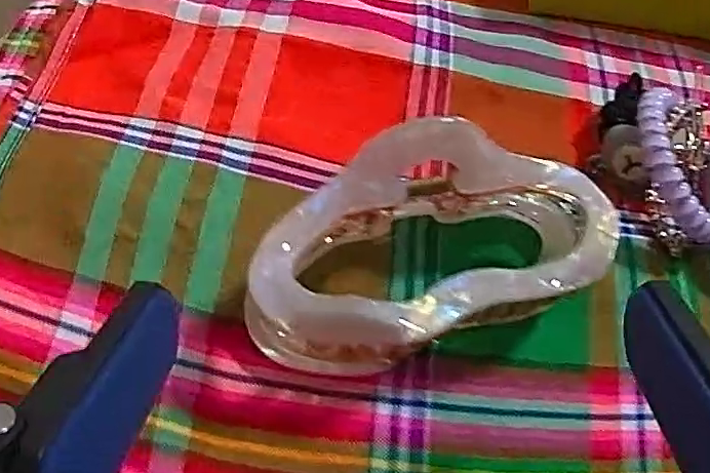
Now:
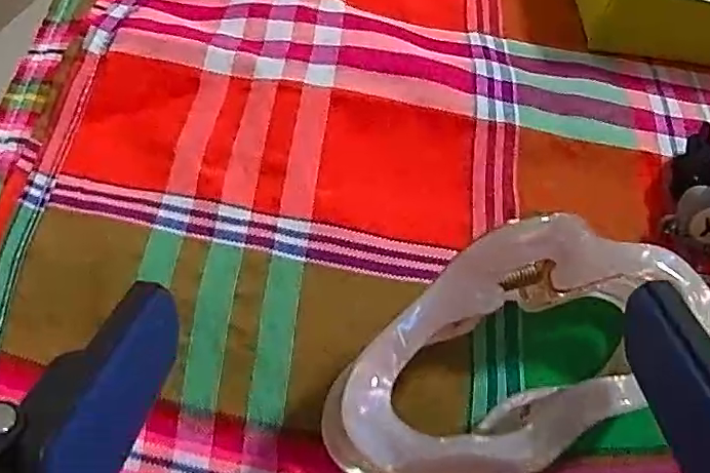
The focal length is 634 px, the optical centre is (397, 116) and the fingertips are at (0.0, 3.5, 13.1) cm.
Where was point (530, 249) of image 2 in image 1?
[424, 148]
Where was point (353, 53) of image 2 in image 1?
[306, 7]
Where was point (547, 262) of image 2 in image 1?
[447, 165]
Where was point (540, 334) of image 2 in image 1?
[460, 251]
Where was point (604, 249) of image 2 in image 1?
[506, 160]
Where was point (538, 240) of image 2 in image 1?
[430, 140]
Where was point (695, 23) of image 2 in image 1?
out of view
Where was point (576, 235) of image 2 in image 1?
[472, 140]
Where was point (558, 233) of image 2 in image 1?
[453, 136]
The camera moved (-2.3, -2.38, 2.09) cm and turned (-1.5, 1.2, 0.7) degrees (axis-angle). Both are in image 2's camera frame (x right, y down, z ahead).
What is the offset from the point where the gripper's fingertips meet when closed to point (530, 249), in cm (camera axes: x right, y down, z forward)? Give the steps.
Match in image 1: (424, 148)
Lens distortion: small
Without the rotation = (424, 148) rotated by (1.5, -1.2, -0.7) degrees = (411, 131)
Parallax in x = 411 - 530 = -119 px
Pixels from centre = 411 - 397 = 14 px
Depth = (focal length × move right - pixels from centre × move ahead) / parallax = (634 × (-2.3) - 14 × 2.09) / (-119) = (-1458.2 - 29.26) / (-119) = -1487.46 / (-119) = 12.5 cm
Right of the camera = (x - centre x) × depth / focal length = (530 - 397) × 12.5 / 634 = 2.6 cm
Down from the camera = (y - centre y) × depth / focal length = (249 - 116) × 12.5 / 634 = 2.6 cm
Offset = (right, down, depth) - fingertips = (2.6, 2.6, 12.5) - (0.0, 3.5, 13.1) = (2.6, -0.9, -0.6) cm
Is that point where the fingertips would close? maybe
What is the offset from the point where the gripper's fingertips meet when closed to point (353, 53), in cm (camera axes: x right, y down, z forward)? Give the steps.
Match in image 1: (306, 7)
Lens distortion: small
Without the rotation = (306, 7) rotated by (1.5, -1.2, -0.7) degrees = (290, -9)
Parallax in x = 290 - 353 = -63 px
Pixels from centre = 290 - 397 = -107 px
Depth = (focal length × move right - pixels from centre × move ahead) / parallax = (634 × (-2.3) - (-107) × 2.09) / (-63) = (-1458.2 - (-223.63)) / (-63) = -1234.57 / (-63) = 19.6 cm
Right of the camera = (x - centre x) × depth / focal length = (353 - 397) × 19.6 / 634 = -1.4 cm
Down from the camera = (y - centre y) × depth / focal length = (53 - 116) × 19.6 / 634 = -1.9 cm
Offset = (right, down, depth) - fingertips = (-1.4, -1.9, 19.6) - (0.0, 3.5, 13.1) = (-1.4, -5.4, 6.5) cm
Is that point where the fingertips would close? no
